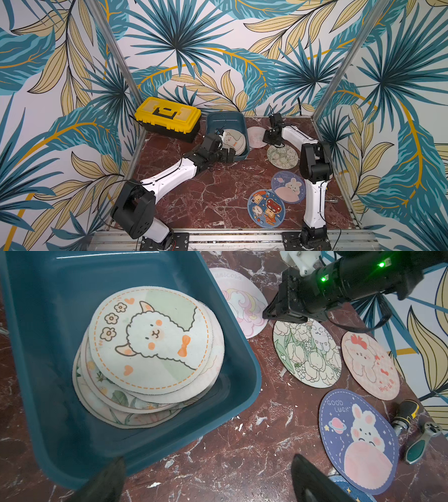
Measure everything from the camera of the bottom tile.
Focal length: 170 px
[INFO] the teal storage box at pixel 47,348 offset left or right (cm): left 20
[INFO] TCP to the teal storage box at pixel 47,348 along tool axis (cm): 13
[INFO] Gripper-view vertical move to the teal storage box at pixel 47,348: up
